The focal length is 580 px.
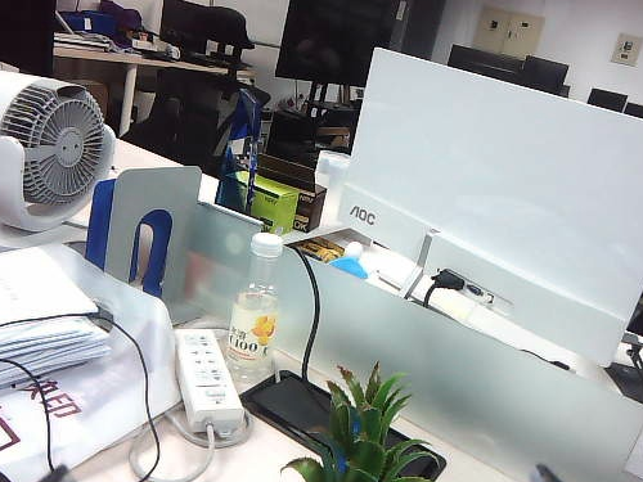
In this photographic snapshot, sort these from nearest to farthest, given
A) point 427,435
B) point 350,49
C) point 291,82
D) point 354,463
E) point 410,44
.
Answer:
point 354,463 → point 427,435 → point 350,49 → point 291,82 → point 410,44

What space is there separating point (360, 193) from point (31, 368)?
23.13 inches

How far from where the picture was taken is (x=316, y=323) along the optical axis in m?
0.775

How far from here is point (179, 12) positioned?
4.499m

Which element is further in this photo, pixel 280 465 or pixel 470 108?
pixel 470 108

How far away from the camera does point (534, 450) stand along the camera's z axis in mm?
707

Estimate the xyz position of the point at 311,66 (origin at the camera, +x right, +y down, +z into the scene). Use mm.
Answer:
(-79, -1469, 4942)

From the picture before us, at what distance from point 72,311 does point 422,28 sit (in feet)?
21.220

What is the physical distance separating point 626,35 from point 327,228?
648.9cm

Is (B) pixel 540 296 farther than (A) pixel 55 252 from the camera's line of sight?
No

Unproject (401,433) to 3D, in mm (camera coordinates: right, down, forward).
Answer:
(106, 254, 765)

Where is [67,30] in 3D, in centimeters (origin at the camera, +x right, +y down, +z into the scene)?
(-155.6, -129.6, 372.7)

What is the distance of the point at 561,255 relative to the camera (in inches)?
30.86

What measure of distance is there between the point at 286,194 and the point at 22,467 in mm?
661

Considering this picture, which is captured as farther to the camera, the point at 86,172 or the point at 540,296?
the point at 86,172

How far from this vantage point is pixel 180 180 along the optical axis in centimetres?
88.4

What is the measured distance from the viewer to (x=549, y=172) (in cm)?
78.4

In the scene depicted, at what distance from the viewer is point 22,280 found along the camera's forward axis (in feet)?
2.564

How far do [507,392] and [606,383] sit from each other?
294 mm

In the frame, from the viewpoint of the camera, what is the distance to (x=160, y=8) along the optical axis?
457.5 centimetres

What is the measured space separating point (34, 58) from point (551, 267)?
111.4 centimetres

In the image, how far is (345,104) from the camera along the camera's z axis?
18.393 feet

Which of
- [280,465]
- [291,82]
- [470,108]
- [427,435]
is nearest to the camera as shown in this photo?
[280,465]
